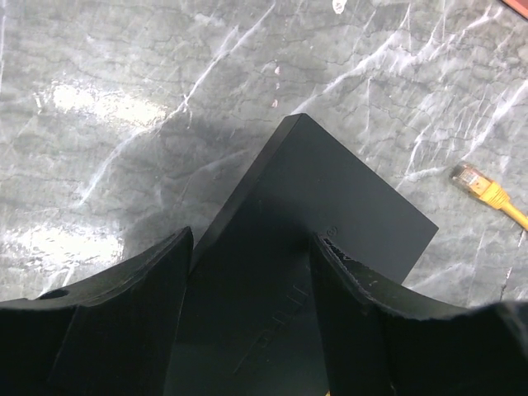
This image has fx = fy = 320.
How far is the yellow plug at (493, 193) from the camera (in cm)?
18.3
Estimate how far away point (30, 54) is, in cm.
13.1
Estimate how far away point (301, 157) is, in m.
0.147
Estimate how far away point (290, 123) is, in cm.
14.8
